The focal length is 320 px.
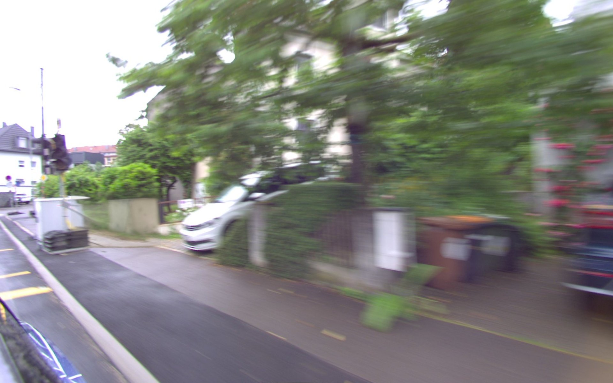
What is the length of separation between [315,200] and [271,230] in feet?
3.50

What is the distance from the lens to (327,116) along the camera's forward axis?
3.57 m

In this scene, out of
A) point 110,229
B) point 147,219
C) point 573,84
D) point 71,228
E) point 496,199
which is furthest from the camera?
point 110,229

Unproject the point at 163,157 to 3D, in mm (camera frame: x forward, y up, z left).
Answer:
(17804, 1799, 7703)

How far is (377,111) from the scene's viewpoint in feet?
13.0

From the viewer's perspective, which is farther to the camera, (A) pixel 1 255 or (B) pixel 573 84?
(A) pixel 1 255

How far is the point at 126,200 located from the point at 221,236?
6796 mm

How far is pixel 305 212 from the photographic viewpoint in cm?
451

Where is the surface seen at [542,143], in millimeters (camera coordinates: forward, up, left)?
(7174, 1037, -5418)

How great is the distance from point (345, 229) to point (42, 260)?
7.44 metres

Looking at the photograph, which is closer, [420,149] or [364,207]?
[364,207]

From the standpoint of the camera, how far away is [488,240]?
4.43m

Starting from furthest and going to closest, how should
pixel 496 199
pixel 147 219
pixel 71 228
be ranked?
pixel 147 219 → pixel 71 228 → pixel 496 199

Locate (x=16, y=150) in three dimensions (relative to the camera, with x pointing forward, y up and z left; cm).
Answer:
(4547, 548, 4079)

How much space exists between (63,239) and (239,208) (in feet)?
15.6

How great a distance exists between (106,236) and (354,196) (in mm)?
10200

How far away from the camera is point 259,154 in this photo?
637cm

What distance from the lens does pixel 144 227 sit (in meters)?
9.66

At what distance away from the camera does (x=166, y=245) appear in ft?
29.4

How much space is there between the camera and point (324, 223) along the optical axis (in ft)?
14.1

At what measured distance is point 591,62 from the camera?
2.36 m

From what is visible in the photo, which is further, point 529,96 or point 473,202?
point 473,202

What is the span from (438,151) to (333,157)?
3535 mm
